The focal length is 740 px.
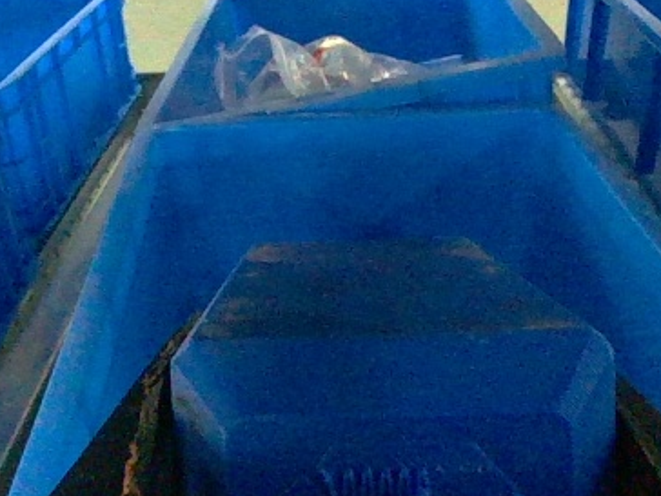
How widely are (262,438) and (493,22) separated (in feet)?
2.46

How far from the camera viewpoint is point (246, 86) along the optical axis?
0.80 metres

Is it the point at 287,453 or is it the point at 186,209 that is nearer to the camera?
the point at 287,453

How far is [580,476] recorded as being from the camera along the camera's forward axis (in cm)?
7.4

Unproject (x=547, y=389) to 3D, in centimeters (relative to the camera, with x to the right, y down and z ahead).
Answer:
(2.1, 1.4, 7.3)

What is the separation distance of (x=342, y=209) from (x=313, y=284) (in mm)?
511

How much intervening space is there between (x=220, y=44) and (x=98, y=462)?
85.9 centimetres

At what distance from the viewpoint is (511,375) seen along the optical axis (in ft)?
0.24

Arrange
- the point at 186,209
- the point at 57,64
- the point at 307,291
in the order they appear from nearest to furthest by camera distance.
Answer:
the point at 307,291
the point at 186,209
the point at 57,64

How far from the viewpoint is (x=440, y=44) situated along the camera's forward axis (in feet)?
3.22

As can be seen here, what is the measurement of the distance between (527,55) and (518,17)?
3.75 inches

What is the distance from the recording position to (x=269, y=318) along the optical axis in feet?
0.27

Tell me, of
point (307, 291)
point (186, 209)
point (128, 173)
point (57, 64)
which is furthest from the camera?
point (57, 64)

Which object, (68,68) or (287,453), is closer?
(287,453)

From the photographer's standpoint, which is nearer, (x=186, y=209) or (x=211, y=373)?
(x=211, y=373)

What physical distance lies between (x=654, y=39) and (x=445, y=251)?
68.2 cm

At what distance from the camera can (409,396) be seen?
0.235 feet

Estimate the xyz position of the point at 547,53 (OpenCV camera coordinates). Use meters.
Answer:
(0.170, -0.154, 0.570)

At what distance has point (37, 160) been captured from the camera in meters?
0.72

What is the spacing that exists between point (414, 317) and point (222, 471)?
2.6 centimetres

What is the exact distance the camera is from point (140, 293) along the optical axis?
1.518ft

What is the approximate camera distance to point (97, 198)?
782 millimetres

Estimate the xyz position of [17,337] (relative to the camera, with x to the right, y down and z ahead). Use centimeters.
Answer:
(-25.9, 7.3, 60.2)
